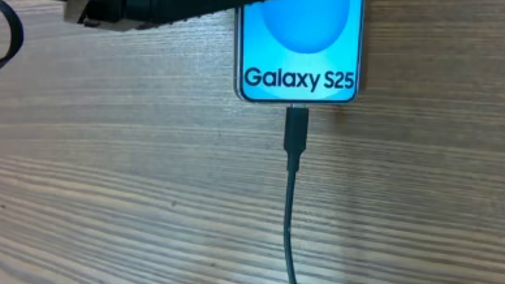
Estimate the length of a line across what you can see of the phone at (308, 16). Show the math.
True span ≈ 7.0 cm
Edges: (237, 12), (362, 19)
Span in the image = sqrt((362 - 237)^2 + (19 - 12)^2) = 125 px
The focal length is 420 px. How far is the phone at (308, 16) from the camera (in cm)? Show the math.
Depth = focal length * true span / span in the image = 420 * 7.0 / 125 = 23.5 cm
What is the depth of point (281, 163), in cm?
27.0
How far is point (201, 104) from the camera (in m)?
0.284
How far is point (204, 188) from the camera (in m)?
0.297
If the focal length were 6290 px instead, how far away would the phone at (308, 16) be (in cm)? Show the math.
Depth = focal length * true span / span in the image = 6290 * 7.0 / 125 = 352.2 cm
